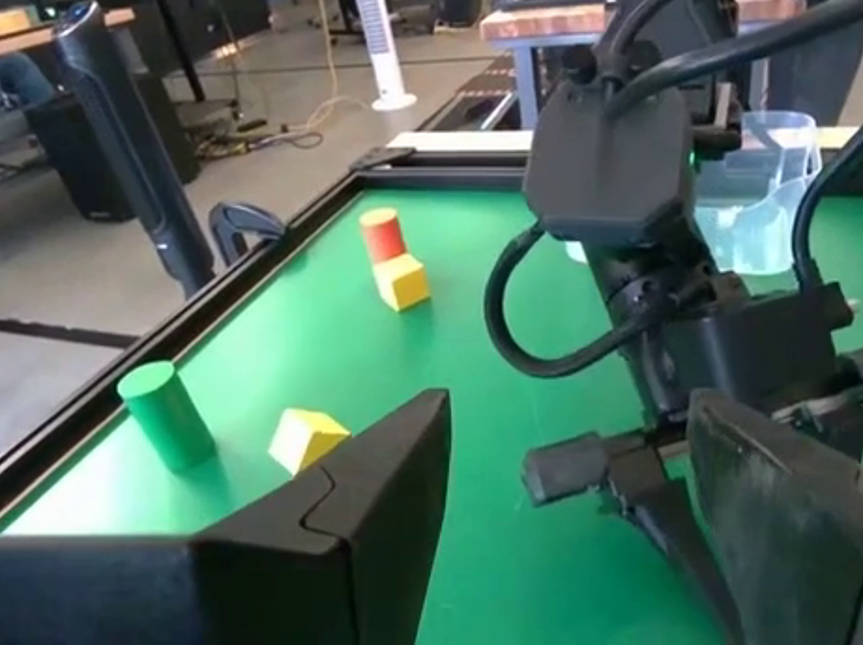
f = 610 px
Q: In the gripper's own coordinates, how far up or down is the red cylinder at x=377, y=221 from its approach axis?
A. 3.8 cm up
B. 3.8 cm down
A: B
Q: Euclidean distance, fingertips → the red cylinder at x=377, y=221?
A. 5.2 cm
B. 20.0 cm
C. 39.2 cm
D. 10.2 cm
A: C
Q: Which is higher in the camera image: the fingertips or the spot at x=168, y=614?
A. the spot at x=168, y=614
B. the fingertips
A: B
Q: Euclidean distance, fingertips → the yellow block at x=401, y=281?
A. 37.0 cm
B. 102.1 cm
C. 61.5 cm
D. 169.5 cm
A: A
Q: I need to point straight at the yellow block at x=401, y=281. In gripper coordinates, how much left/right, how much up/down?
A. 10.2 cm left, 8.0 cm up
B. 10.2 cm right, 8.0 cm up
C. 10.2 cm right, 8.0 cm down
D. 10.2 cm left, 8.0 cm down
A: D
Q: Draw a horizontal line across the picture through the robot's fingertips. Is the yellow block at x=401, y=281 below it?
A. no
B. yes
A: A
